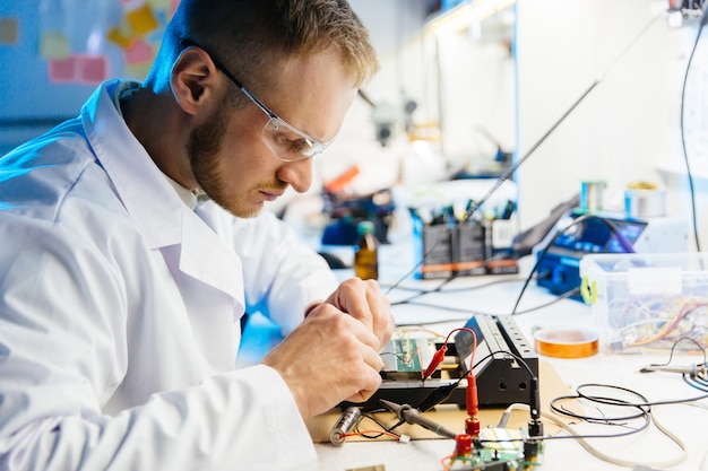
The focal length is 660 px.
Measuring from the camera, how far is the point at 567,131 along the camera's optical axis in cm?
206

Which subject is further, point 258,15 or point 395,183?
point 395,183

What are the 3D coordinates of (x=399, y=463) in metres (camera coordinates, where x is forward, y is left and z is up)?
(0.88, -0.06, -0.30)

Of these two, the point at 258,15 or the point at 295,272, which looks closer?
the point at 258,15

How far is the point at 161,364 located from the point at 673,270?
0.97 meters

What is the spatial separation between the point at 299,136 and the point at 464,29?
232cm

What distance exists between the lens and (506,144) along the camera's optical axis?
3562 mm

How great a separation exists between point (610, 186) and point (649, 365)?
96 cm

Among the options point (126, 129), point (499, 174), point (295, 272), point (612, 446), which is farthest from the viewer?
point (499, 174)

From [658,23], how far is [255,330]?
145 centimetres

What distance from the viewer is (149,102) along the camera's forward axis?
45.1 inches

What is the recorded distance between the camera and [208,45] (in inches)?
41.6

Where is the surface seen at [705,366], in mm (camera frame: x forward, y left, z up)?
(1147, -607, -227)

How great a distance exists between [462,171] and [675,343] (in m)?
2.04

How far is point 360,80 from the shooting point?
3.67 feet

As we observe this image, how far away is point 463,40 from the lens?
3424mm

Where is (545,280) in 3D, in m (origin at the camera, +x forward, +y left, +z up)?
(1.81, -0.52, -0.12)

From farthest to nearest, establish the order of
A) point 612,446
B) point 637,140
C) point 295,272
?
point 637,140 → point 295,272 → point 612,446

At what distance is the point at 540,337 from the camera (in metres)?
1.34

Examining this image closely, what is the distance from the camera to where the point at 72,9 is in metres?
2.81

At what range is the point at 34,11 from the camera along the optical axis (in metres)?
2.70

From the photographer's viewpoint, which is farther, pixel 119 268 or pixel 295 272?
pixel 295 272

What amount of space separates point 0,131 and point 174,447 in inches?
88.3
